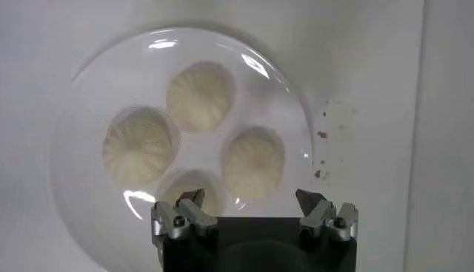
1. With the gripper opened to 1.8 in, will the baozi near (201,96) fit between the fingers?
no
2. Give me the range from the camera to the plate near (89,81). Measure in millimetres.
276
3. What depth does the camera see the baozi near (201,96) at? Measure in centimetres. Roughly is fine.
31
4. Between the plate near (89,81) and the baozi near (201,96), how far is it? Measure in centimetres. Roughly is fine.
13
